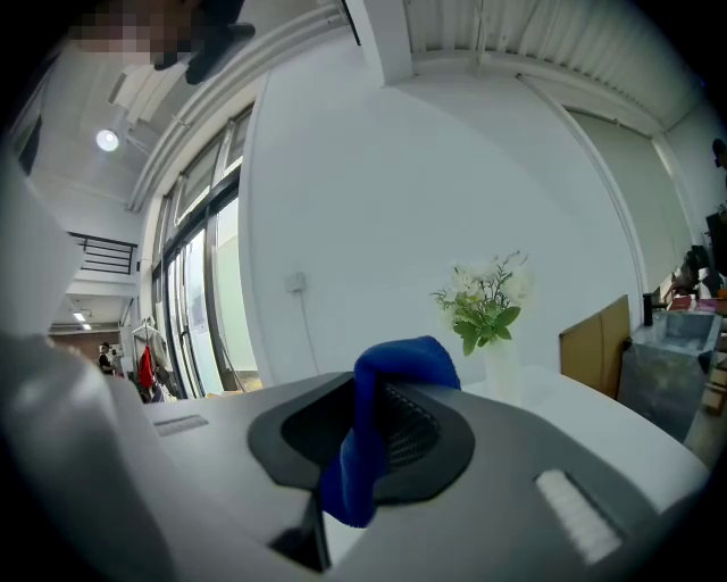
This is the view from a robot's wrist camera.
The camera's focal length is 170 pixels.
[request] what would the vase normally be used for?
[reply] Holding flowers
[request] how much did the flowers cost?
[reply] Can't tell, the photo doesn't show what they cost.
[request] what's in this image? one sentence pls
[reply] A fisheye view from a gripper in a bright white room, with a blue cloth at the gripper, white flowers in a vase on a white table, and tall windows to the left.
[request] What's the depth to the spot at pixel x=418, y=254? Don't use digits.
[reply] sixty-three centimetres
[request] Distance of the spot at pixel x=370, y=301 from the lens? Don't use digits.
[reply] sixty-seven centimetres
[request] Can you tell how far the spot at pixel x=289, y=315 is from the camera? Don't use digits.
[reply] seventy-seven centimetres
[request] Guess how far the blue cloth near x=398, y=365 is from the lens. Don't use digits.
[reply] nine centimetres
